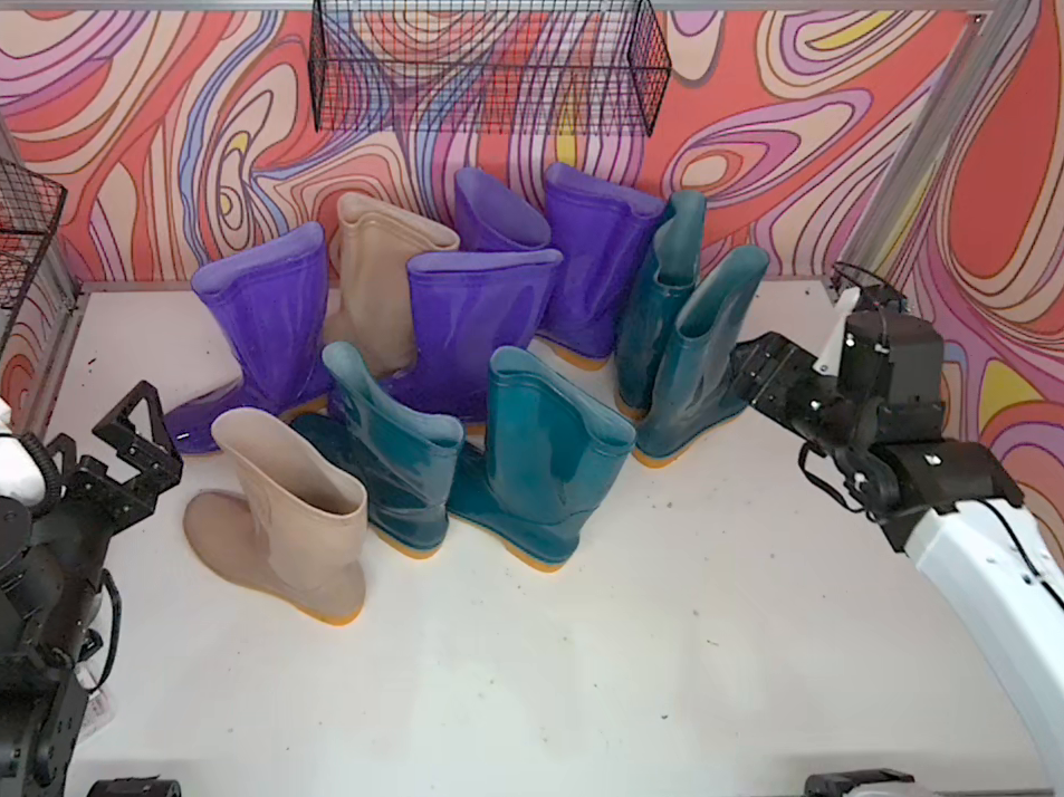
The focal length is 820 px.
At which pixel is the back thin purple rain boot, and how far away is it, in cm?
(490, 213), 98.2 cm
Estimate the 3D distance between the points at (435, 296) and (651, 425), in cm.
30.4
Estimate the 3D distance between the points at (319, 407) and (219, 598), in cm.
26.2
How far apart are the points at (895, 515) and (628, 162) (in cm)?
67.7
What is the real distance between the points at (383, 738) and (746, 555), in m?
0.461
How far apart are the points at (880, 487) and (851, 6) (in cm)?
66.9
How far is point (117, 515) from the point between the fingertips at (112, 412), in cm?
10.2
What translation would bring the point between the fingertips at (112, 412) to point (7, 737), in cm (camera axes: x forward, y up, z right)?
-20.4, -16.1, 2.1
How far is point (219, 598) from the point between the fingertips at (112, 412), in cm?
36.1
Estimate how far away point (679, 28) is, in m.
0.979
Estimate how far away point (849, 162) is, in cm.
111.7
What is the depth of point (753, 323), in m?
0.939
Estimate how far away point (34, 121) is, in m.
1.040
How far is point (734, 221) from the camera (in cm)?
119.0
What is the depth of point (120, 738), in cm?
82.5
